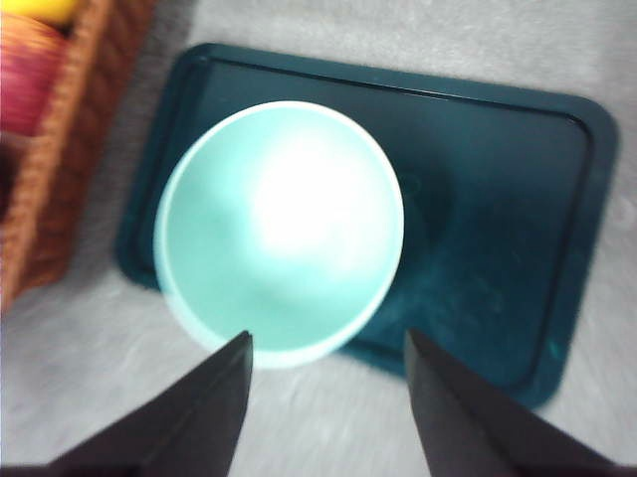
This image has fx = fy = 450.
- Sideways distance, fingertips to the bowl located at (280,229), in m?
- left 0.028 m
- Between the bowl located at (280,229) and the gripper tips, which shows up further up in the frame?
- the bowl located at (280,229)
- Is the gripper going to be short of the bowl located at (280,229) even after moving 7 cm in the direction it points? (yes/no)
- yes
